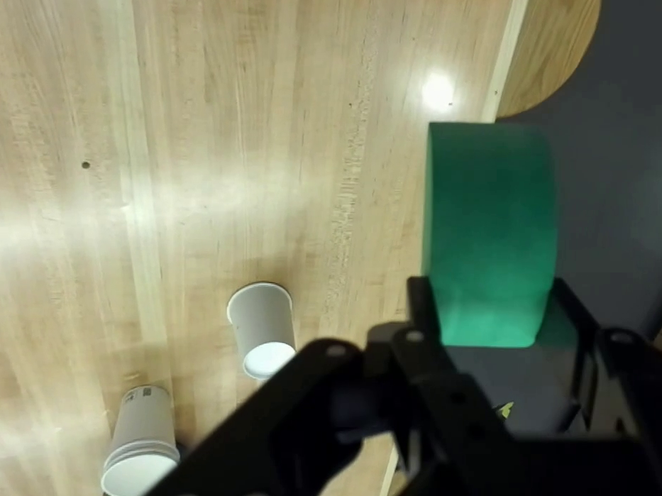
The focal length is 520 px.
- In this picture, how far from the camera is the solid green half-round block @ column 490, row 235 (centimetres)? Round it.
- Roughly 16 cm.
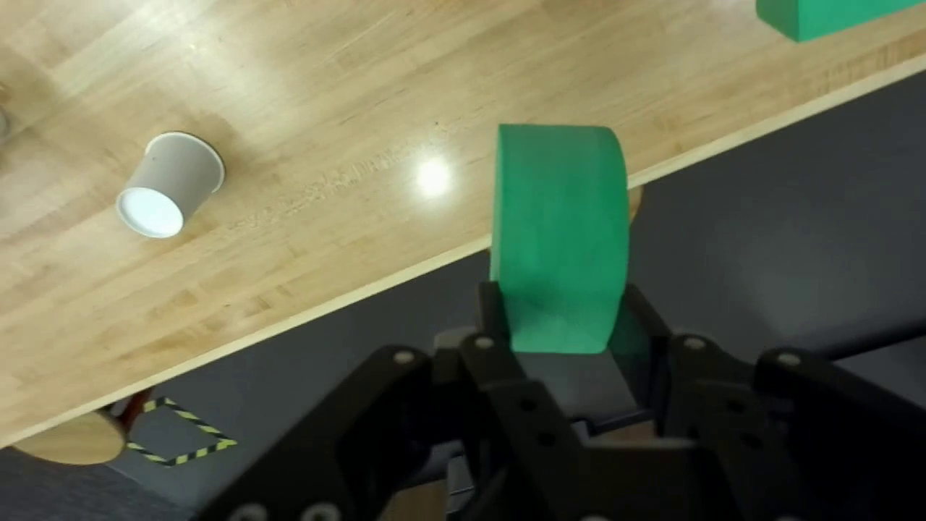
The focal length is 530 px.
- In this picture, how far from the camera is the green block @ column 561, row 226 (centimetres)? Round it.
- Roughly 15 cm.
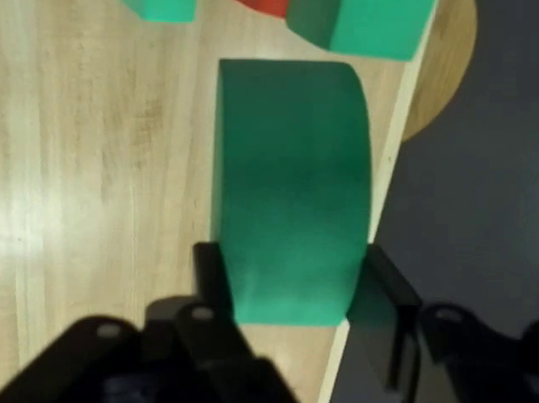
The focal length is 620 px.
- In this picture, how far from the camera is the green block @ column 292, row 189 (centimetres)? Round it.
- Roughly 16 cm.
